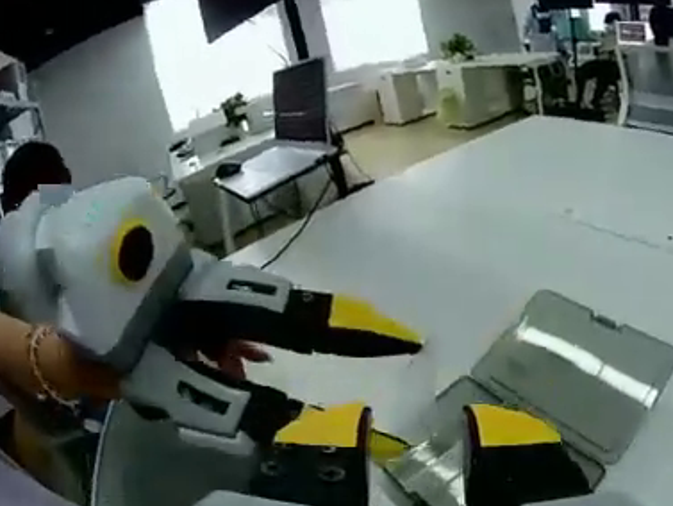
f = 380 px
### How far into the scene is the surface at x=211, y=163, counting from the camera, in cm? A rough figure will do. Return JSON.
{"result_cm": 218}

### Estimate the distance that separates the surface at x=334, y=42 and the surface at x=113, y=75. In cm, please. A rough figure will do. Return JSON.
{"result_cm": 299}

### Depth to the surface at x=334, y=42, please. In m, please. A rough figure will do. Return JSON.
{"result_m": 4.57}

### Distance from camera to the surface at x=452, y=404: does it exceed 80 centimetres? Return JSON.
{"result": false}

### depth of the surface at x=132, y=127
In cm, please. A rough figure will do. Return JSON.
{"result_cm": 404}

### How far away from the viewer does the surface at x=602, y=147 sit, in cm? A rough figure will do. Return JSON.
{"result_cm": 78}

